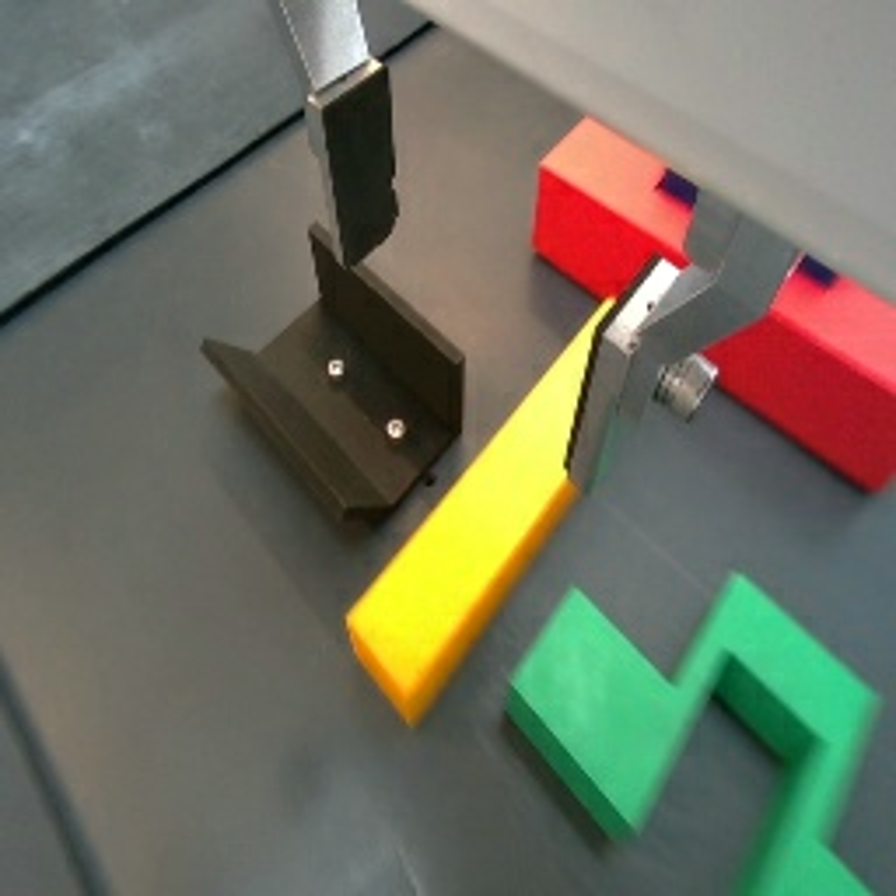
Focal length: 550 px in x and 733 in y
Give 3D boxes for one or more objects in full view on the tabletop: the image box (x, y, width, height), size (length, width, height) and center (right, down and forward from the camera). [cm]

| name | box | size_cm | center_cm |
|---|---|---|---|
| yellow block | [346, 304, 263, 420] | [17.7, 4.0, 3.7] | [3.0, 2.5, 27.2] |
| black metal bracket | [203, 224, 263, 298] | [11.9, 8.5, 4.8] | [-6.3, -2.6, 30.0] |

